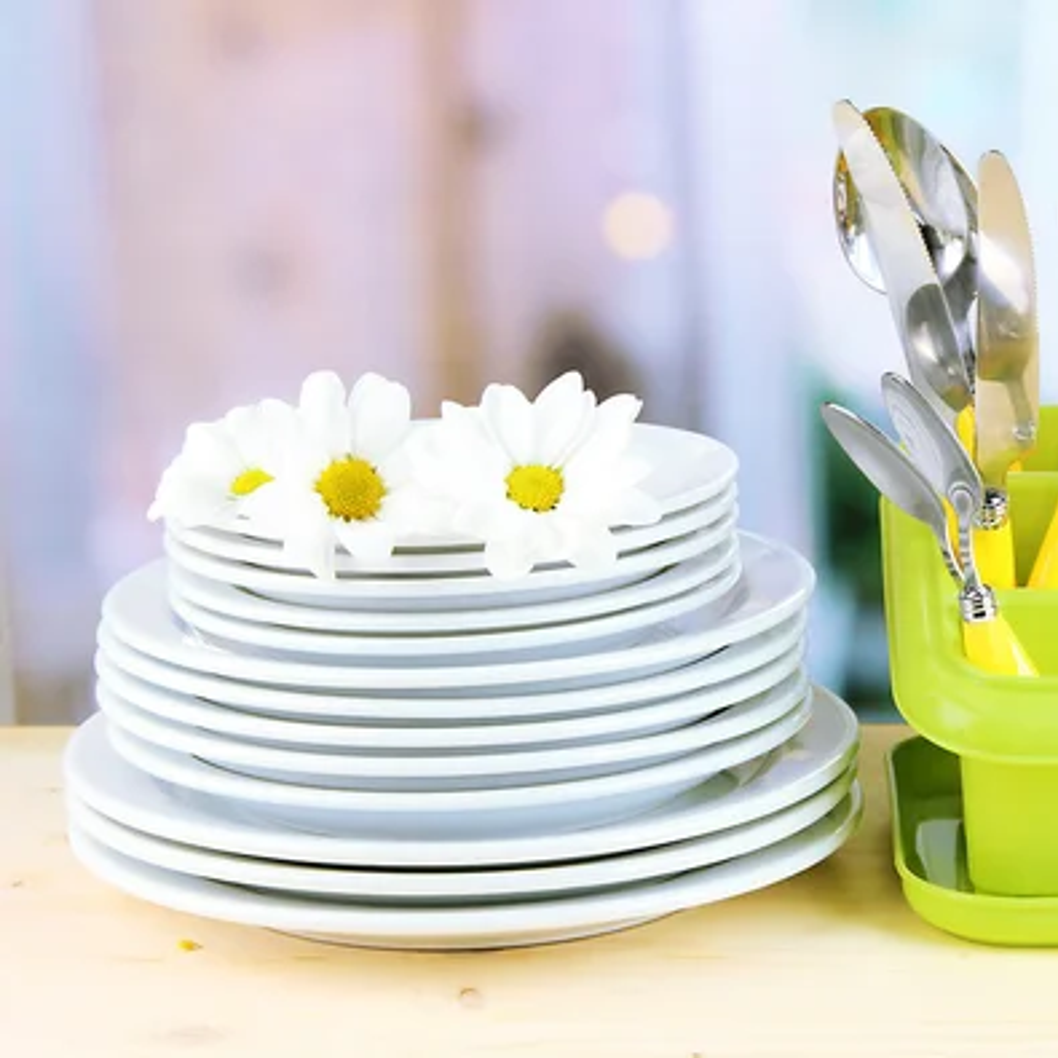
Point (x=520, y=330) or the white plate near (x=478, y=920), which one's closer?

The white plate near (x=478, y=920) is in front.

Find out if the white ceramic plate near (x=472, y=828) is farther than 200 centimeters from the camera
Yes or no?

No.

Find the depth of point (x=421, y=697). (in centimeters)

Approximately 85.3 centimeters.

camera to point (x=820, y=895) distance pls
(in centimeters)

Looks like 91.3 centimeters.

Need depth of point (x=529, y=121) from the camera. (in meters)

It's 1.072 meters away.

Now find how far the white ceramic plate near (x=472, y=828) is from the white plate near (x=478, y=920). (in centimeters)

Estimated: 2.9 centimeters.

